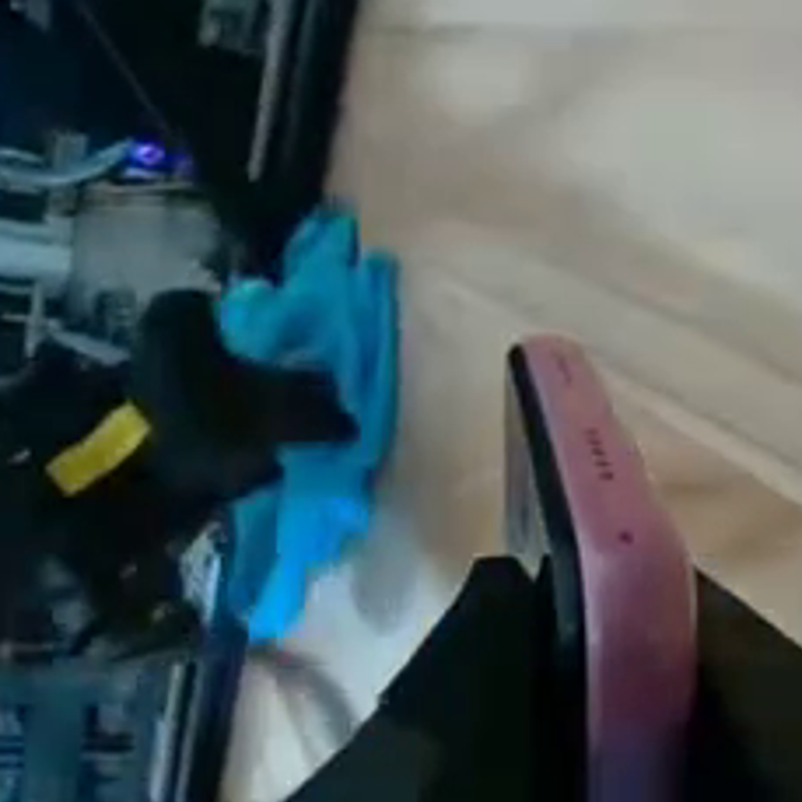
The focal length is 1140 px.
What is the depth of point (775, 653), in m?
0.083
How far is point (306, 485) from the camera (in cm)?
48.9
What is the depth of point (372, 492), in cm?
49.7
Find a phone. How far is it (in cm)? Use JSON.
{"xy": [593, 537], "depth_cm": 8.3}
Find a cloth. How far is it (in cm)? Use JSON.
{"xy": [313, 323], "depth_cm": 52.2}
